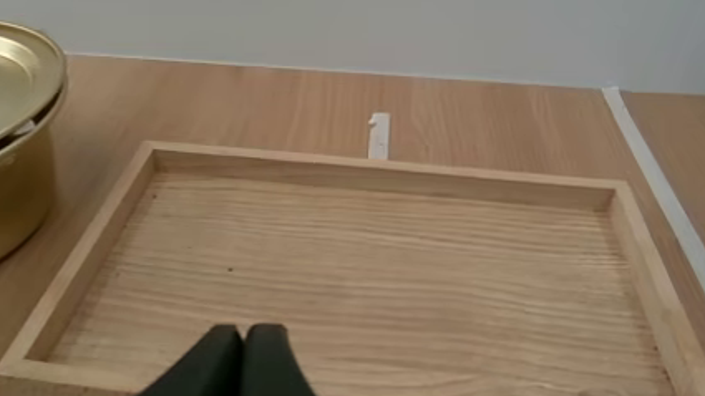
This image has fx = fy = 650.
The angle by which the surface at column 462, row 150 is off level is 0°.
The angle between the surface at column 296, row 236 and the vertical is 90°.
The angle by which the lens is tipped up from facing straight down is 52°.
